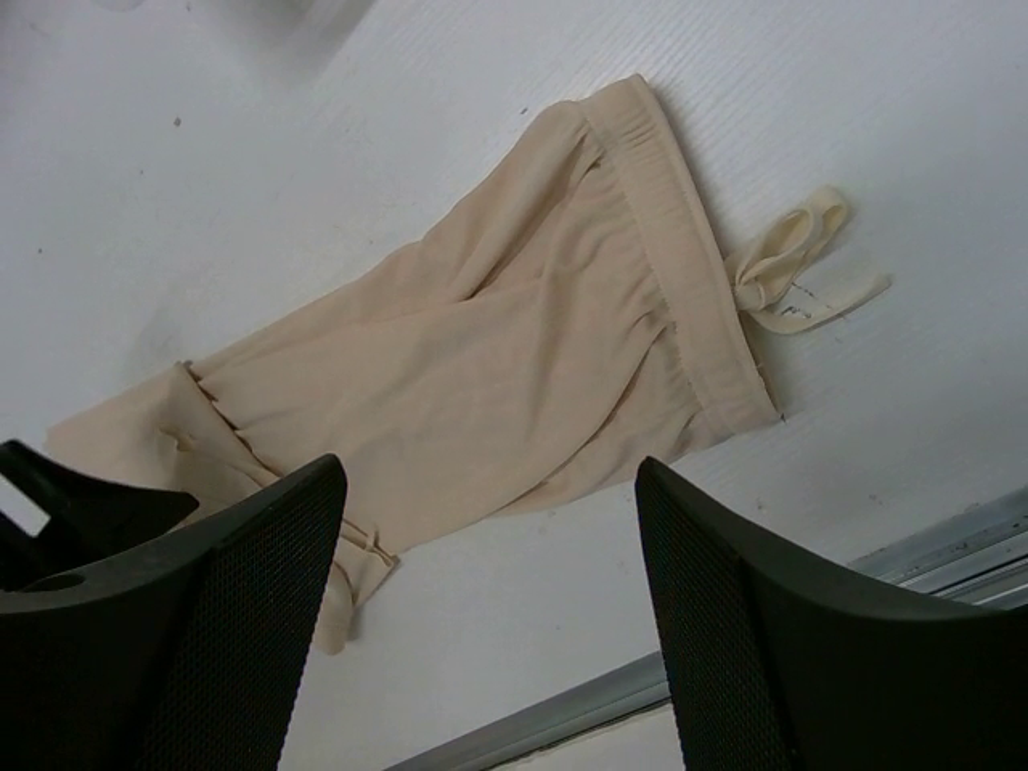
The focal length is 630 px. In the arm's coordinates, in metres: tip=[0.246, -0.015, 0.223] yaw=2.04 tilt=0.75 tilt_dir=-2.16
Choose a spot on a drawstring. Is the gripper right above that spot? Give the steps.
Drawstring: pixel (765, 269)
Going straight down, the gripper lands at: (661, 343)
Gap right in the picture ≈ 0.045 m
Gap up in the picture ≈ 0.038 m
Picture right, in the arm's axes = (cos(yaw), sin(yaw)) = (cos(2.04), sin(2.04)) = (-0.452, 0.892)
Picture up, in the arm's axes = (-sin(yaw), cos(yaw)) = (-0.892, -0.452)
Move = gap right × picture right + gap up × picture up = 0.045 × (-0.452, 0.892) + 0.038 × (-0.892, -0.452) = (-0.054, 0.023) m
Goal = tip + move = (0.246, -0.015) + (-0.054, 0.023) = (0.192, 0.008) m
Distance to move = √((-0.054)² + 0.023²) = 0.059 m
Lined up (within 0.02 m)? 0.059 ≥ 0.02, so no
